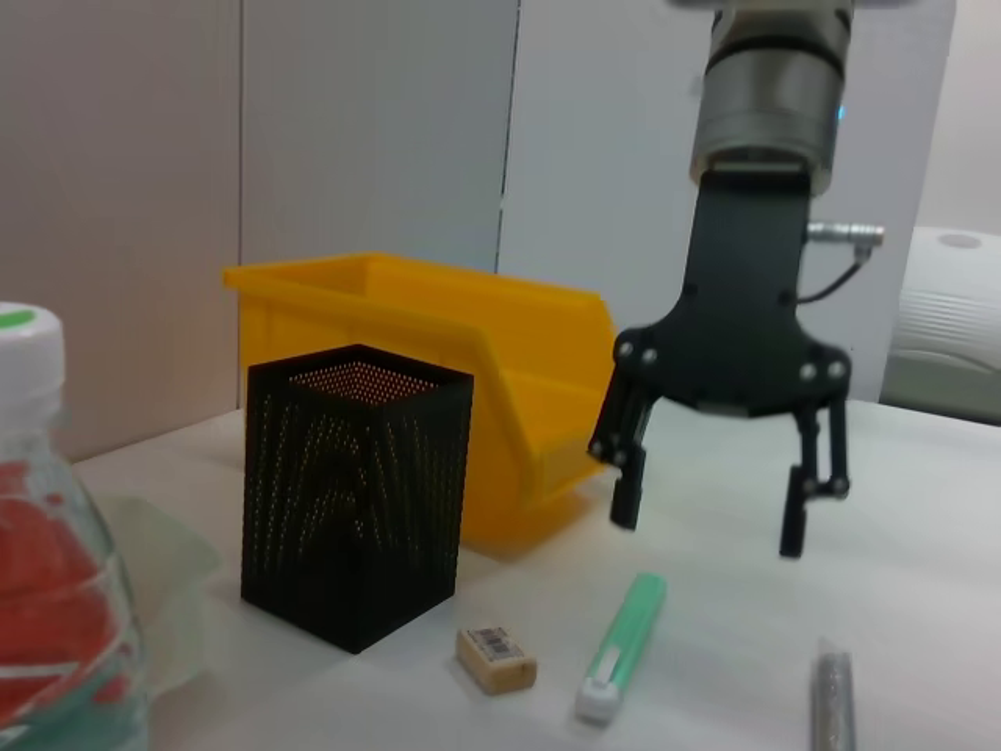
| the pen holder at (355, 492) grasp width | 0.097 m |
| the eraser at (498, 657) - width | 0.023 m |
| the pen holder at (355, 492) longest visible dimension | 0.140 m |
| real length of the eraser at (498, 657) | 0.035 m |
